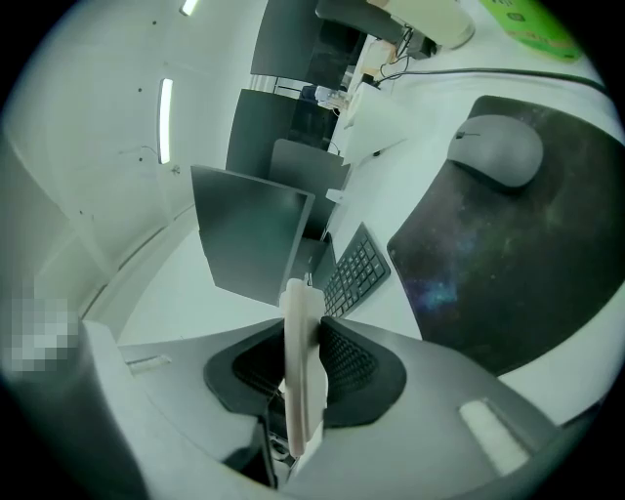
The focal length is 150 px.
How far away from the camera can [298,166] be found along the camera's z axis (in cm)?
39.6

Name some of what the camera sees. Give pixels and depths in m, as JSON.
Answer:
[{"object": "calculator", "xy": [295, 313], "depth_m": 0.094}]

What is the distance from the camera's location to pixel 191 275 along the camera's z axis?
1.606m

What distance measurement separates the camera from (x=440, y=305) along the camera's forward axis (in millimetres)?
115

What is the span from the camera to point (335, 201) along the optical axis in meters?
0.466

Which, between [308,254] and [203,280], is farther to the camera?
[203,280]

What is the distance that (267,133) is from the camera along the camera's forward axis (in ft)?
1.484

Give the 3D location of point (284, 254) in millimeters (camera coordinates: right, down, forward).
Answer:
(-78, 16, 416)

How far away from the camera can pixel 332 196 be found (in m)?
0.457

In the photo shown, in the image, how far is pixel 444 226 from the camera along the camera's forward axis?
5.00 inches

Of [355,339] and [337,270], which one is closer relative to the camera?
[355,339]

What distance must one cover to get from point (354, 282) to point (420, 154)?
240mm

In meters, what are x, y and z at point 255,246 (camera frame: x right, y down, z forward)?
(-0.162, -0.006, 0.407)

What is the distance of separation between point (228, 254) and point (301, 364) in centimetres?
45.0

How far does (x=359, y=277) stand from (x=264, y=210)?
0.836 ft

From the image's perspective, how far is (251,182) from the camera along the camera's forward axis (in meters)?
0.289

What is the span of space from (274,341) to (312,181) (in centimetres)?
43.4
